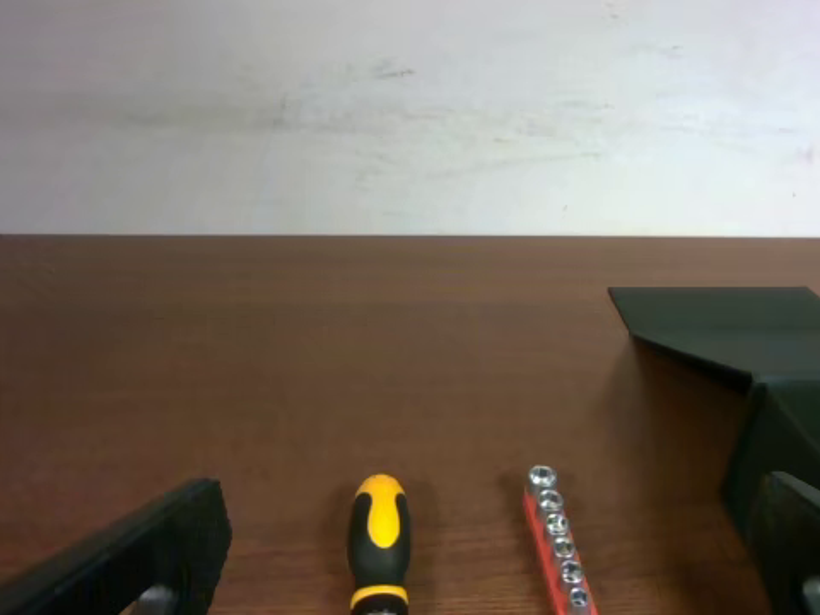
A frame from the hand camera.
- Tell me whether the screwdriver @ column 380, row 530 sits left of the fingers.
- Yep
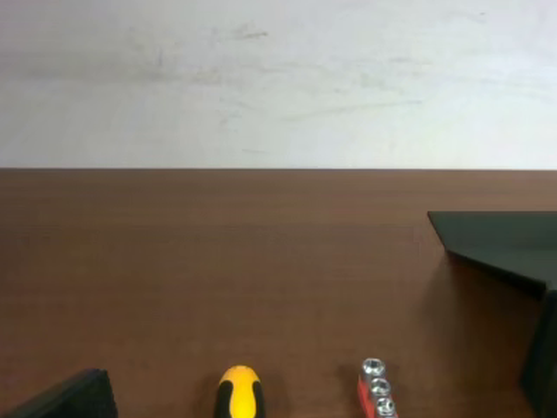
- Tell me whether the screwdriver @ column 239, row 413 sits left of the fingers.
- Yep
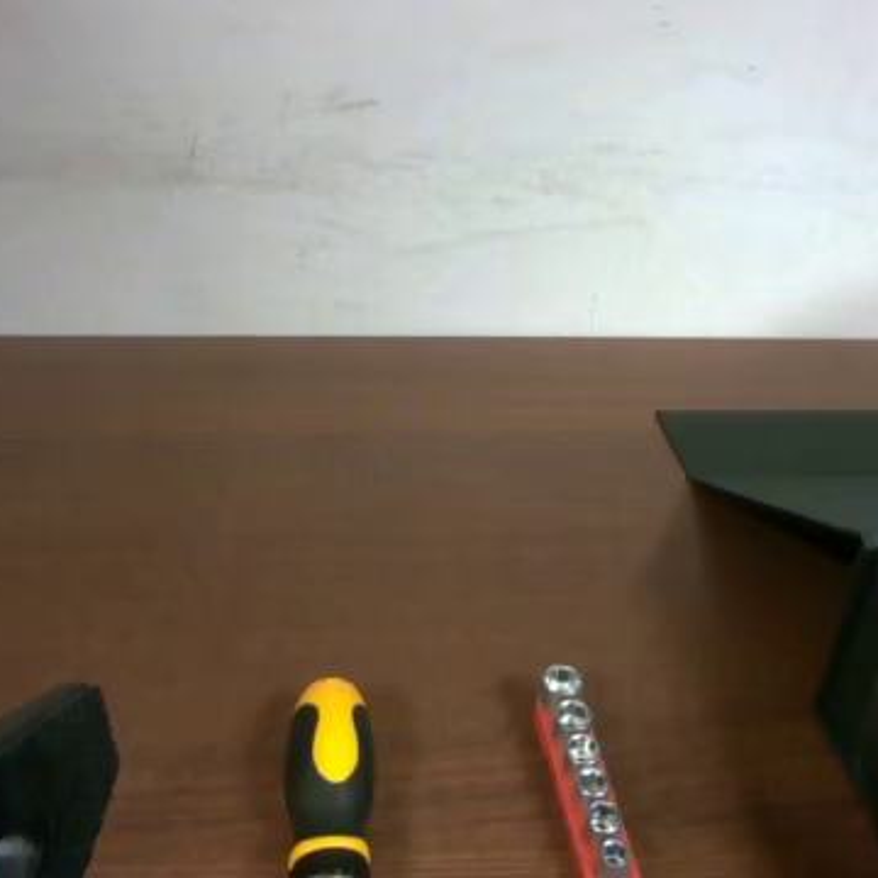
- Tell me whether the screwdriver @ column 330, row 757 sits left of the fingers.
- Yep
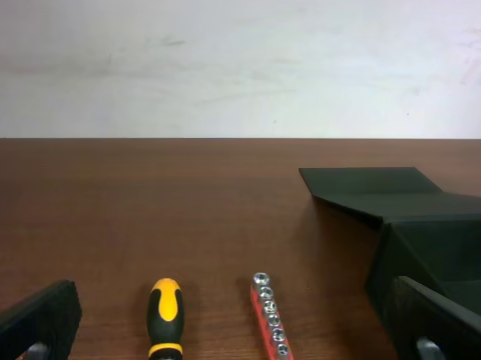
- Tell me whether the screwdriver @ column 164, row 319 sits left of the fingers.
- Yep
